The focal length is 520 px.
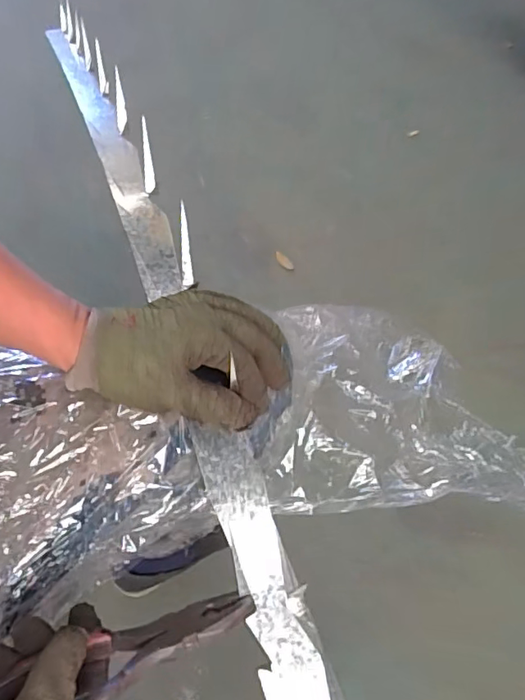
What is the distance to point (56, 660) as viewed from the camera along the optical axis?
313 mm

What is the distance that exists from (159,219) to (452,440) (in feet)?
1.11

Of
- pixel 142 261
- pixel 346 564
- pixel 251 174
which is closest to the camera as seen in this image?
pixel 142 261

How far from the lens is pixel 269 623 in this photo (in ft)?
1.26

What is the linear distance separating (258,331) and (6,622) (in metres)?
0.28

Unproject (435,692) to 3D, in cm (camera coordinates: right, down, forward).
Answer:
(22.9, 46.4, 77.8)

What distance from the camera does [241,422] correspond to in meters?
0.40

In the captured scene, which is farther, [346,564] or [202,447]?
[346,564]

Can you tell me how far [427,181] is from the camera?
1.44m

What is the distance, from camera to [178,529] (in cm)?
63.6

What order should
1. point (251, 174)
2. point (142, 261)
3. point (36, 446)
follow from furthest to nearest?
point (251, 174), point (142, 261), point (36, 446)

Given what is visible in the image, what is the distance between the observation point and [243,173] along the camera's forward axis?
55.76 inches

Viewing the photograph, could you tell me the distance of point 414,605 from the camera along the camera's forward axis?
824 millimetres

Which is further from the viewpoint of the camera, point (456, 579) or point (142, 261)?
point (456, 579)

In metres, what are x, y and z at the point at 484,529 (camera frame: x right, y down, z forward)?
(0.343, 0.280, 0.896)

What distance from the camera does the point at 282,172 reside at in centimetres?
145.9

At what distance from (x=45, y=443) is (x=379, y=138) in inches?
51.81

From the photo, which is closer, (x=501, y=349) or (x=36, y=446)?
(x=36, y=446)

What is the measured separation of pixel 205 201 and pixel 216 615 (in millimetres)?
1108

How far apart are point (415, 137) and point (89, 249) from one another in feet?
3.11

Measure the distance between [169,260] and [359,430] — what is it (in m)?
0.23

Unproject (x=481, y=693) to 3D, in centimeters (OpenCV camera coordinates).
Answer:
(28.9, 46.3, 78.2)

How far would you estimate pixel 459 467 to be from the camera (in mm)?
479
